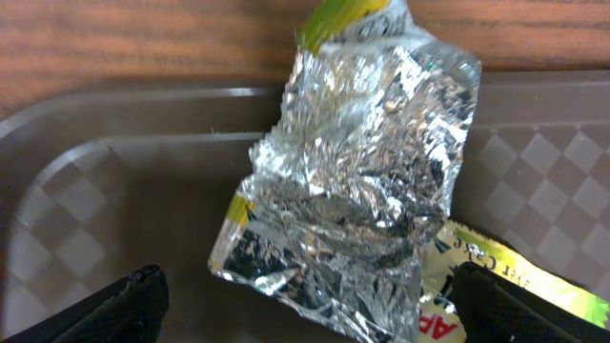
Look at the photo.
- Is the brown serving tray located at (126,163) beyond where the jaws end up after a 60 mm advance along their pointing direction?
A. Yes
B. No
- B
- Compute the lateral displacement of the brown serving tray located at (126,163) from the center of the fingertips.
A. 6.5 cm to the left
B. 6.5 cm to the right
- A
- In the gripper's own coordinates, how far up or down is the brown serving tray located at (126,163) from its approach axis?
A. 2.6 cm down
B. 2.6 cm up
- B
